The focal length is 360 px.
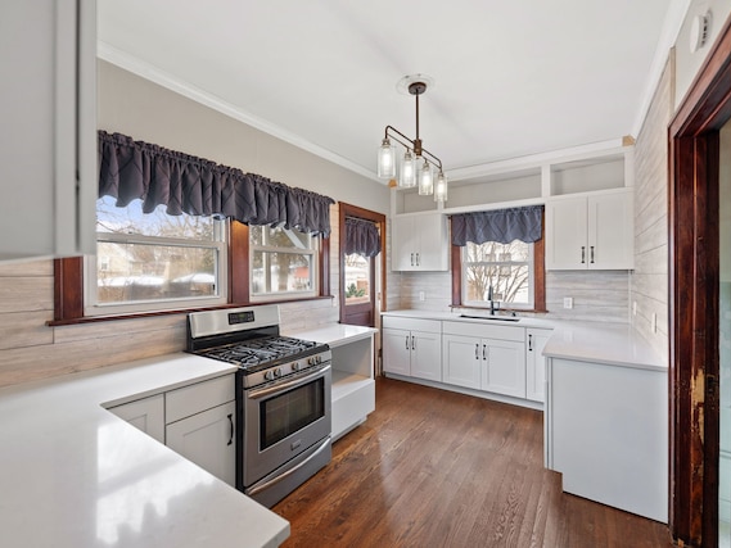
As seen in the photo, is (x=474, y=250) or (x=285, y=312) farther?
(x=474, y=250)

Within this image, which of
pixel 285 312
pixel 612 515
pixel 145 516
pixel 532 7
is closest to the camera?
pixel 145 516

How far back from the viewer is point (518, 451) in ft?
8.56

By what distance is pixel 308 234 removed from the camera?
10.7 ft

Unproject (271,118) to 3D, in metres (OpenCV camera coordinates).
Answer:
(-0.71, -1.18, 2.69)

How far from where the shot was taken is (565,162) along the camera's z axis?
3408 millimetres

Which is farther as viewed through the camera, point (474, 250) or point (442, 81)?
point (474, 250)

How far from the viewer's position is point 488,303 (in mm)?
4118

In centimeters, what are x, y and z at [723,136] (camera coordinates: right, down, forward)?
(167, -64, 168)

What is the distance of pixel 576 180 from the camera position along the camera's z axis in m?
3.60

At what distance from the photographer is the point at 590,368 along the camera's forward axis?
2.06 meters

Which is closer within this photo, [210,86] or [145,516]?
[145,516]

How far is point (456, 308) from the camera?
4.27 meters

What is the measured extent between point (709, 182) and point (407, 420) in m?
2.53

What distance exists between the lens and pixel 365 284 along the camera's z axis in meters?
4.19

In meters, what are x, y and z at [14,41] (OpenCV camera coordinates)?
(-0.40, -0.26, 0.39)

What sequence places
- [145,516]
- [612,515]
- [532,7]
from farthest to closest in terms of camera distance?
[612,515]
[532,7]
[145,516]

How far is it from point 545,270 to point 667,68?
2.14 m

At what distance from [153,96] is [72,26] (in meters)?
2.03

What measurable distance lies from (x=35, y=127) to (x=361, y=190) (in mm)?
3629

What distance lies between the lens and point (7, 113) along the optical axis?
383mm

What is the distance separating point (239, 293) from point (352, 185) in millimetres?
1797

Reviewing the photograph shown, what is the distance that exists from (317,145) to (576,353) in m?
2.59
